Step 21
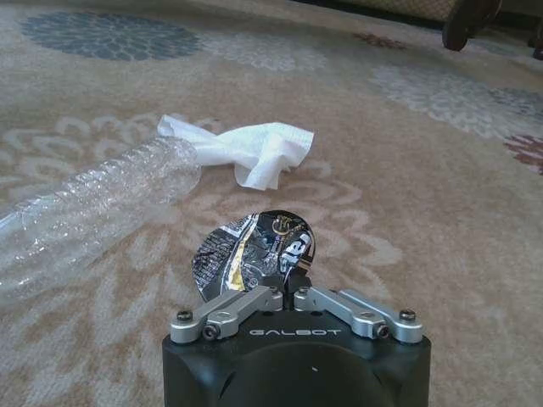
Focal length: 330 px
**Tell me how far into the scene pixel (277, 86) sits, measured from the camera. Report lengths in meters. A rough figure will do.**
0.63 m.

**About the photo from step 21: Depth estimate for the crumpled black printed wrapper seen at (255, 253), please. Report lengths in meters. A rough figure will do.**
0.23 m.

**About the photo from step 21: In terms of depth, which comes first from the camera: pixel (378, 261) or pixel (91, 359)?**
Pixel (91, 359).

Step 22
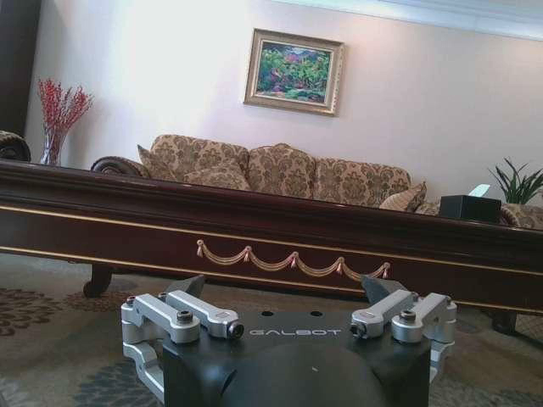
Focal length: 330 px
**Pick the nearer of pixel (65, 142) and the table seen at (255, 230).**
The table seen at (255, 230).

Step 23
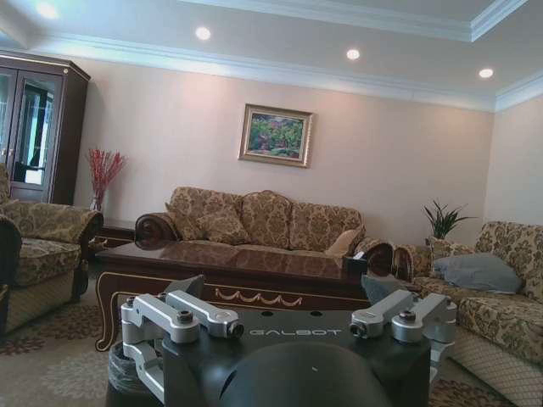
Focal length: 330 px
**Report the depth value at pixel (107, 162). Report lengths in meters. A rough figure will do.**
3.65 m.

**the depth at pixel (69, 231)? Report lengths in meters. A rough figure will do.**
2.23 m.

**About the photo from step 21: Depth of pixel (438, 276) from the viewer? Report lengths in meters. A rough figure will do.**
0.31 m.

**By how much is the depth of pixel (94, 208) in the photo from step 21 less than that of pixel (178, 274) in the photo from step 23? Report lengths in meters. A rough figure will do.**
1.46 m.

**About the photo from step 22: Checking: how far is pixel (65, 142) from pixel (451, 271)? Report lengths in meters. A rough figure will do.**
3.02 m.

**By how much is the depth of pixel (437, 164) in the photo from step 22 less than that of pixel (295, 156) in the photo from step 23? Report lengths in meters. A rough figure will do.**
0.93 m.

